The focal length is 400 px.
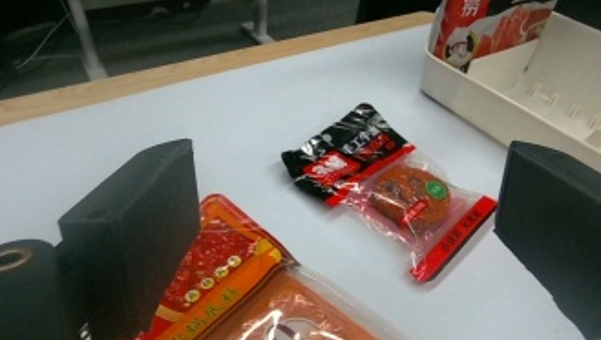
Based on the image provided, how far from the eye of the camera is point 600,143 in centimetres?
34.2

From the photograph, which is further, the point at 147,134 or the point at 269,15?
the point at 269,15

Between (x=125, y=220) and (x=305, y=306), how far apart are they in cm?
18.2

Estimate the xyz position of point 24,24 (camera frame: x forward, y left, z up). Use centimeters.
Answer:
(173.3, 114.6, 60.4)

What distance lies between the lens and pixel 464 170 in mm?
357

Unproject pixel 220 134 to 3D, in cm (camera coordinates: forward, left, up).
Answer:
(37.1, 7.3, 3.2)

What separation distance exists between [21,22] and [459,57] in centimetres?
192.0

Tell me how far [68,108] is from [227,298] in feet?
0.896

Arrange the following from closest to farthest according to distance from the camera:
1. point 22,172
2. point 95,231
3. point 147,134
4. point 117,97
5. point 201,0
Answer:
point 95,231 < point 22,172 < point 147,134 < point 117,97 < point 201,0

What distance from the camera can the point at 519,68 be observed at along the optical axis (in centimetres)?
45.5

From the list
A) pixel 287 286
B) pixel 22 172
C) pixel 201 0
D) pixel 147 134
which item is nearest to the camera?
pixel 287 286

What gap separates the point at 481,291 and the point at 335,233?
0.360ft

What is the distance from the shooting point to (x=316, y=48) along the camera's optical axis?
1.770ft

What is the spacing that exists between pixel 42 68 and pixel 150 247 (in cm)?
190.4

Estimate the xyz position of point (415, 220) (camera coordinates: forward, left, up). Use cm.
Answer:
(28.6, -8.5, -3.7)

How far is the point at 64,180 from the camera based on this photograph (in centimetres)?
31.7

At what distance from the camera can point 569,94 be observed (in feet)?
1.419

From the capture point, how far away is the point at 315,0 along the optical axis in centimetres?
246.9

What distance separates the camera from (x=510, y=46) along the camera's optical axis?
1.388 feet

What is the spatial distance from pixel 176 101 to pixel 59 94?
0.124m

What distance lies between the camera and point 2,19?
5.490ft

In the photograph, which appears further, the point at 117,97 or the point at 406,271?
the point at 117,97

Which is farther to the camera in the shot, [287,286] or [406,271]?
[406,271]
